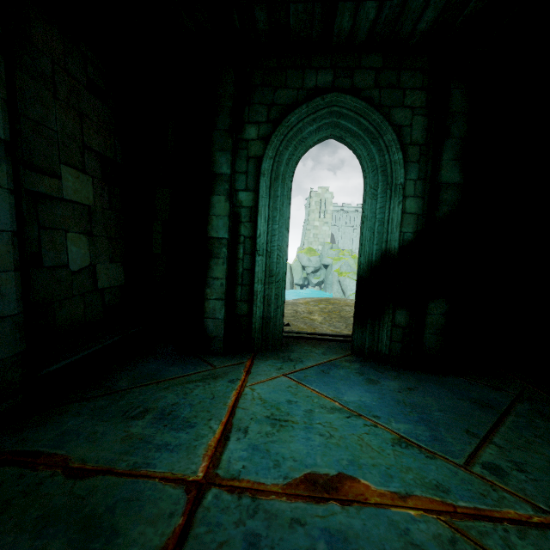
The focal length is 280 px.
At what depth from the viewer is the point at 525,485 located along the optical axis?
7.30 feet

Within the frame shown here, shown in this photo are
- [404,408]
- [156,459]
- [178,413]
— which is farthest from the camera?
[404,408]

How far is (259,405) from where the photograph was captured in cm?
317

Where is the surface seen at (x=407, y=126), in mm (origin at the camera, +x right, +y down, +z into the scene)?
(2116, -2363, 4383)

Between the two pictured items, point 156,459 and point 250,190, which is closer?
point 156,459

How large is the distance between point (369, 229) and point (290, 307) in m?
9.51

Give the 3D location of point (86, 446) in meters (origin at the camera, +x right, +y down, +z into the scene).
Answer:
(-1.63, 1.48, 2.37)

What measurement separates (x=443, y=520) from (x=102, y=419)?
300 centimetres

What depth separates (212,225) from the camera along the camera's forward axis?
4.59 m

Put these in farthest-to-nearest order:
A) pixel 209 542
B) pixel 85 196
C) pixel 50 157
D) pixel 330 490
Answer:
pixel 85 196, pixel 50 157, pixel 330 490, pixel 209 542

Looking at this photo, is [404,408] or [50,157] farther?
[50,157]

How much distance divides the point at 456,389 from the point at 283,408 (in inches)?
101

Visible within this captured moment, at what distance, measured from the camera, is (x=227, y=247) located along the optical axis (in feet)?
15.2

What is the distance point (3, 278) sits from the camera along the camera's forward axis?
104 inches

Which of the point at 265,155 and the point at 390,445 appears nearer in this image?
the point at 390,445

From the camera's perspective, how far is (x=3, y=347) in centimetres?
264

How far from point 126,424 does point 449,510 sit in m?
2.81

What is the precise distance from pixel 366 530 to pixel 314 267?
5462 cm

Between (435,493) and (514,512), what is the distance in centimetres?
51

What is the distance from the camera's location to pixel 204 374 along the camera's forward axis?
388 centimetres

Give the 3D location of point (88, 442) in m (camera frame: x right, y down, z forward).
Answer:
(-1.65, 1.47, 2.43)

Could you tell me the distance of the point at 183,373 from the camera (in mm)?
3865

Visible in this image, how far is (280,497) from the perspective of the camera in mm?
1989
